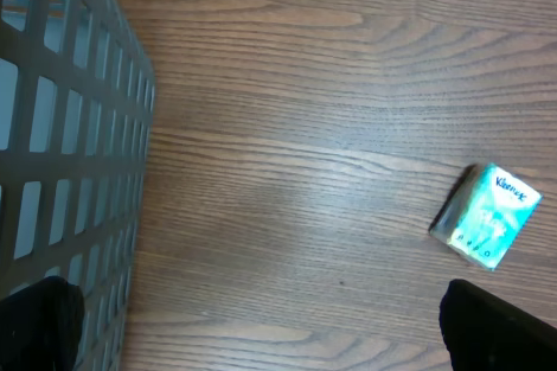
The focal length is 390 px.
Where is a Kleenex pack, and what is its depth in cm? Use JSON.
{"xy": [487, 211], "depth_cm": 30.6}
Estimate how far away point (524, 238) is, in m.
0.33
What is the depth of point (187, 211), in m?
0.34
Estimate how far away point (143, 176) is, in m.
0.33
